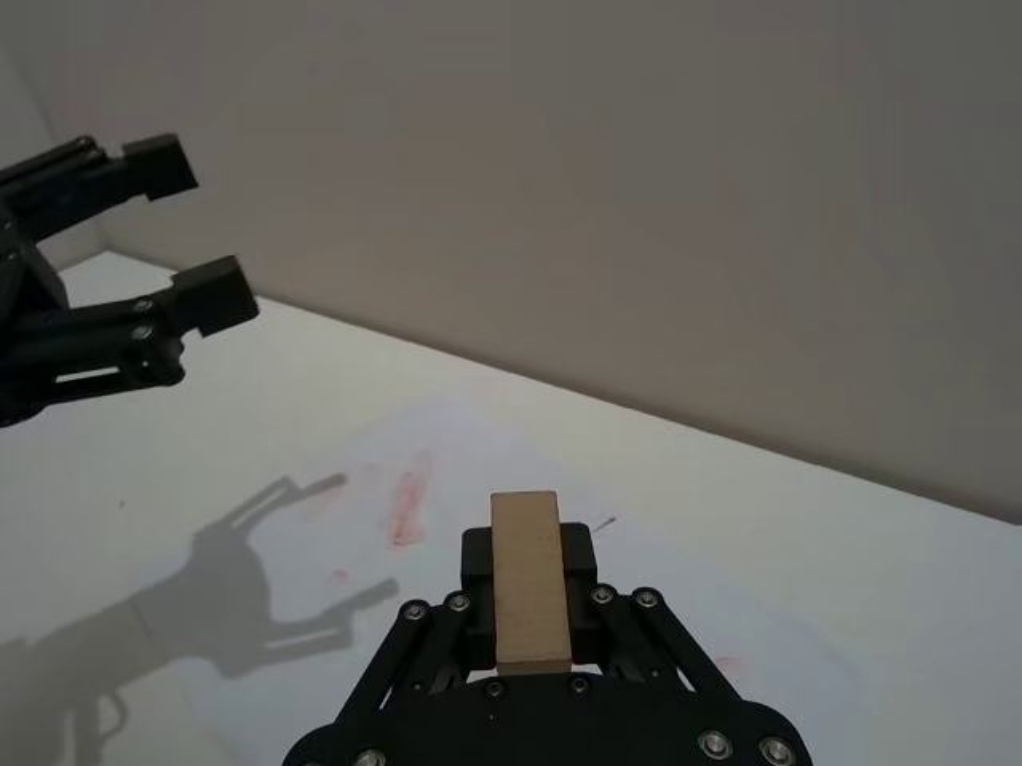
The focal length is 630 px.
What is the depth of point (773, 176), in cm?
28.0
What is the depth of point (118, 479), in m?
0.39
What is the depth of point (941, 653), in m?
0.27
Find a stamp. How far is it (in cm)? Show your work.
Location: (527, 576)
Edge pixels: (494, 584), (566, 581)
Size in pixels = sqrt((566 - 494)^2 + (584 - 581)^2) = 72 px
True size: about 1.7 cm
Depth = focal length * true size / size in pixels = 630 * 1.7 / 72 = 14.9 cm
